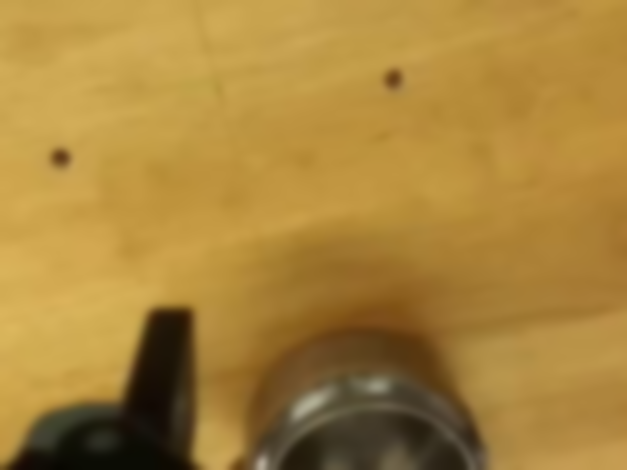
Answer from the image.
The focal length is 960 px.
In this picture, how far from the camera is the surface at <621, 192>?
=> 0.475 m.
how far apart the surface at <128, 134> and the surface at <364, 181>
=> 0.114 m.
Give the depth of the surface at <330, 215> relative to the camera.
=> 0.469 m.
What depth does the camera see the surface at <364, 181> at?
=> 0.465 m.
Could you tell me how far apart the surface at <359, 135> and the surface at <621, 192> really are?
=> 0.132 m.
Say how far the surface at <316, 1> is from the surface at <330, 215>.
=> 0.102 m.
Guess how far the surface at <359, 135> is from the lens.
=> 0.457 m.
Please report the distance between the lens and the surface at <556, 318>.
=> 0.495 m.
